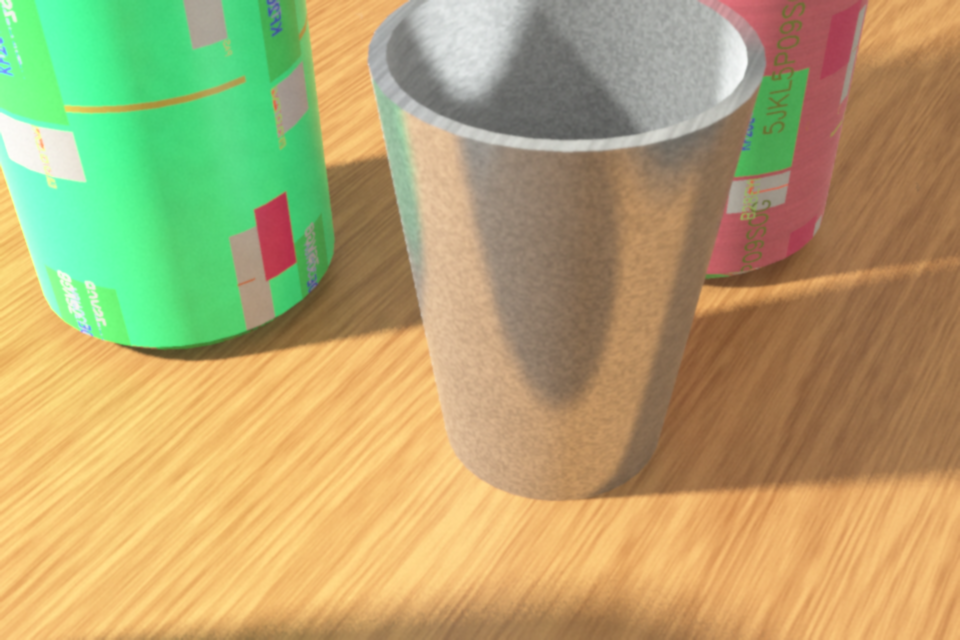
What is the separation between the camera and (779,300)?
0.911 ft

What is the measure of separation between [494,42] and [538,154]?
59mm

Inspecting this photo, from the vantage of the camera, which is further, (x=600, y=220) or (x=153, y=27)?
(x=153, y=27)

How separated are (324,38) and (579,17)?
0.188 metres

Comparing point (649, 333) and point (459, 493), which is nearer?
point (649, 333)

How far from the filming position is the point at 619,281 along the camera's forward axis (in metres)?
0.188

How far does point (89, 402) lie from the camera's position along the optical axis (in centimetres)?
25.5

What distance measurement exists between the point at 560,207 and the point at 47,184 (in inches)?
4.66

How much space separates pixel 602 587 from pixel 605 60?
3.93 inches

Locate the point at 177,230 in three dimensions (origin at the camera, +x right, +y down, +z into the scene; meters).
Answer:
(-0.063, -0.019, 0.240)

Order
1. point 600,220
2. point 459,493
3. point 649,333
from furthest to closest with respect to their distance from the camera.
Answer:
point 459,493 → point 649,333 → point 600,220

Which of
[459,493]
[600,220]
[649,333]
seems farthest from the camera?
[459,493]

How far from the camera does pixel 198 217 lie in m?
0.240

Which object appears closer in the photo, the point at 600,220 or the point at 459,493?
the point at 600,220

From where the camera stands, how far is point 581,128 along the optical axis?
0.231 m

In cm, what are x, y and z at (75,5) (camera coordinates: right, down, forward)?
(-7.3, -5.6, 20.7)

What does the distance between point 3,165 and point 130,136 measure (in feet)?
0.134

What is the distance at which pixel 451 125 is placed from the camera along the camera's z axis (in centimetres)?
17.3

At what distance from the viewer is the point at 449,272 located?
0.640 feet

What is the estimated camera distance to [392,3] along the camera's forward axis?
409 millimetres

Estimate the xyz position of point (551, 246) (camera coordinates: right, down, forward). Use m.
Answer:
(0.011, -0.012, 0.181)

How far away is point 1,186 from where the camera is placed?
1.056 feet

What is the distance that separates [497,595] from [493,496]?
0.024 meters
